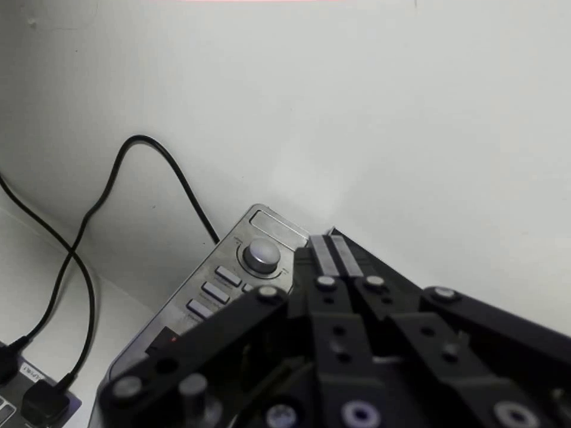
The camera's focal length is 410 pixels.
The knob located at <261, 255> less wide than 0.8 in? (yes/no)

No

